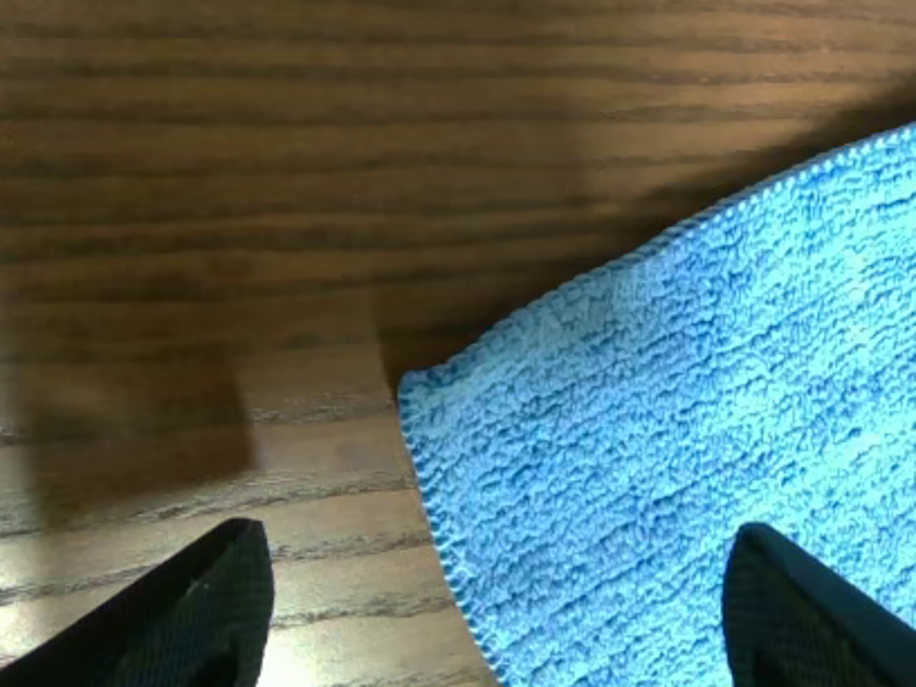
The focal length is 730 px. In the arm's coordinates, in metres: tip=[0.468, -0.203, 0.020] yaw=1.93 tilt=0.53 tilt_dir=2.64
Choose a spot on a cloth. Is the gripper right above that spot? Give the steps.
Cloth: at (881, 367)
Spot straight below the gripper: (428, 496)
Error right in the image ≈ 0.096 m
Error up in the image ≈ 0.014 m
Image right, in the arm's axes = (cos(yaw), sin(yaw)) = (cos(1.93), sin(1.93)) = (-0.352, 0.936)
Image up, in the arm's axes = (-sin(yaw), cos(yaw)) = (-0.936, -0.352)
Move = error right × image right + error up × image up = 0.096 × (-0.352, 0.936) + 0.014 × (-0.936, -0.352) = (-0.047, 0.085) m
Goal = tip + move = (0.468, -0.203) + (-0.047, 0.085) = (0.421, -0.118) m
Length of the move = √((-0.047)² + 0.085²) = 0.097 m
Lined up (within 0.02 m)? 0.097 ≥ 0.02, so no
